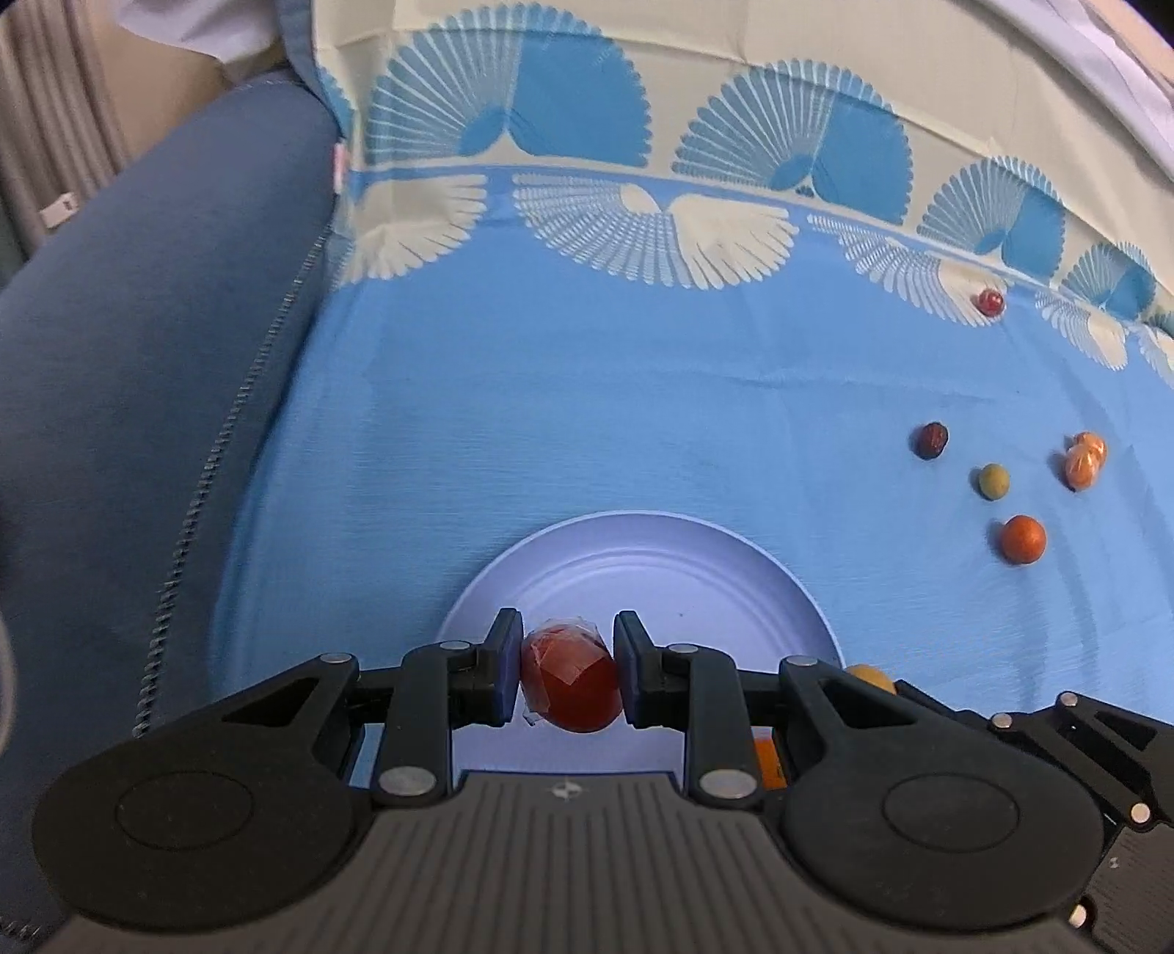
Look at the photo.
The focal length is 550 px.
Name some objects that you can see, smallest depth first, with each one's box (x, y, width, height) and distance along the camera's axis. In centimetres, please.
- light purple plate: [437, 511, 405, 264], 27.1 cm
- orange ball: [1000, 515, 47, 49], 27.6 cm
- yellow-green ball: [978, 464, 32, 36], 30.8 cm
- blue patterned cloth: [213, 5, 961, 714], 35.1 cm
- red ball: [974, 288, 31, 30], 42.1 cm

